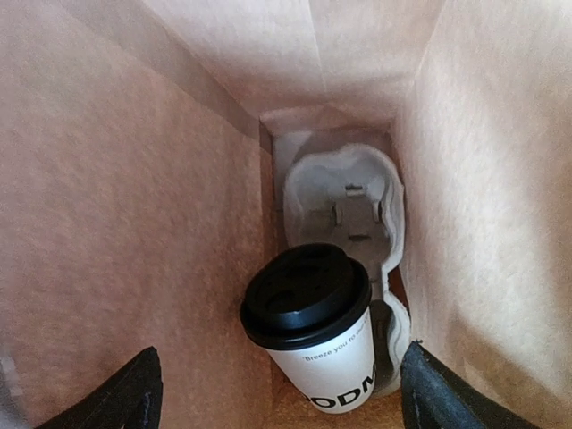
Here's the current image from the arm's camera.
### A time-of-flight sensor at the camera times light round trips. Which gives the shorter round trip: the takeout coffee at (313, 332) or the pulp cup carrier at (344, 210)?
the takeout coffee

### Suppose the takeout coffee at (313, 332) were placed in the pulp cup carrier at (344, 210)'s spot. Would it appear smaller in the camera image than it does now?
yes

